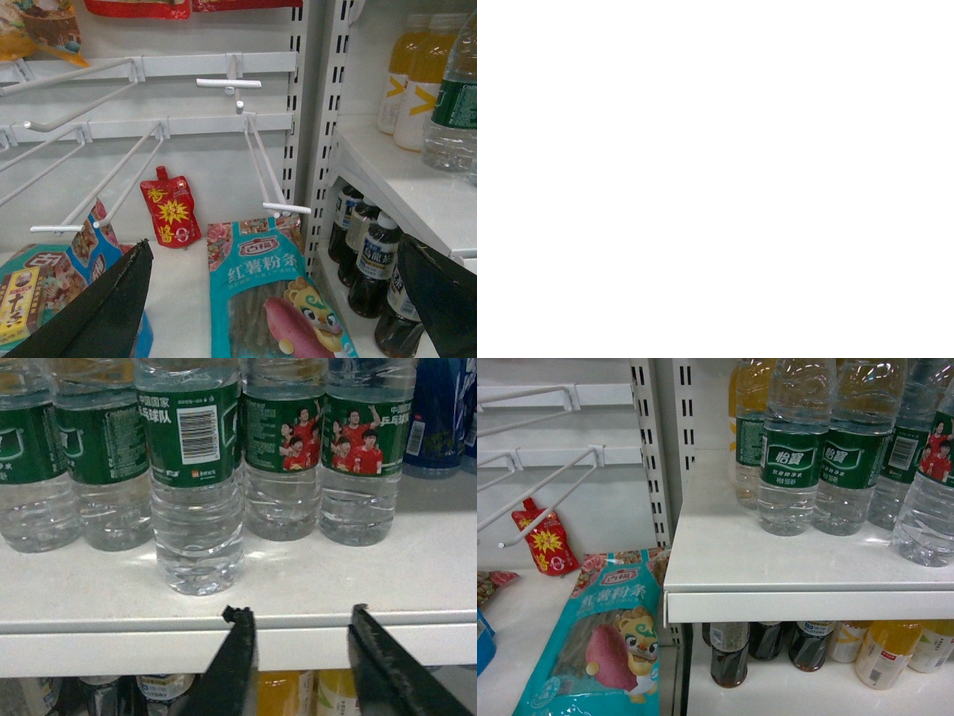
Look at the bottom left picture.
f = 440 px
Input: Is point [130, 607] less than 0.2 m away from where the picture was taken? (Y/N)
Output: N
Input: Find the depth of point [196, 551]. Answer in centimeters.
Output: I'd say 28.5 cm.
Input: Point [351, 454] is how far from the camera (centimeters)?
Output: 30.8 cm.
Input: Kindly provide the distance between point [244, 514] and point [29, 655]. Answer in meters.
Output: roughly 0.187 m
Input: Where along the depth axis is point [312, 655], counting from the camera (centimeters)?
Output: It's roughly 28.5 cm from the lens.
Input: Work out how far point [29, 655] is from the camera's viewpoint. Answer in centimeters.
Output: 28.2 cm.
